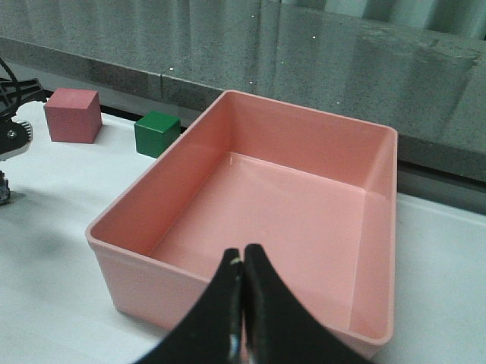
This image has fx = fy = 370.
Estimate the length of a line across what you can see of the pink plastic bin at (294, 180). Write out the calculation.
Physical size ≈ 24.7 cm
Edge pixels: (118, 197), (394, 237)
Size in the image = √((394 − 118)² + (237 − 197)²) = 279 px
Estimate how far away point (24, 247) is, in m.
0.405
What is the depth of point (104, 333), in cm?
33.9
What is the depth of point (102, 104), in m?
0.642
